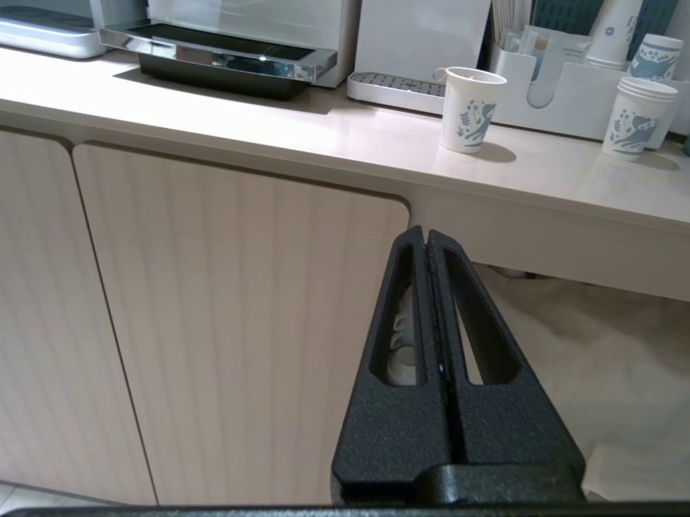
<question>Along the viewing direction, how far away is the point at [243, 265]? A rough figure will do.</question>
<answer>It's about 63 cm away.</answer>
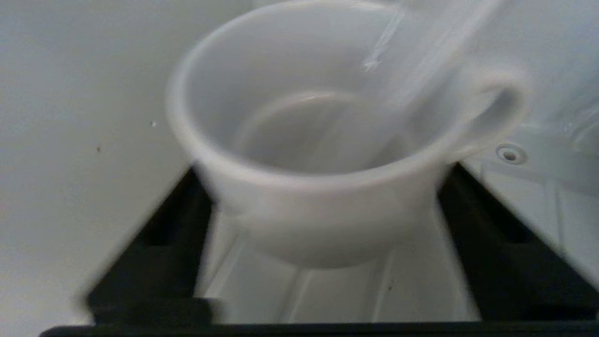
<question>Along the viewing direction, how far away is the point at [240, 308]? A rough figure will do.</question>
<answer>It's about 12 cm away.</answer>
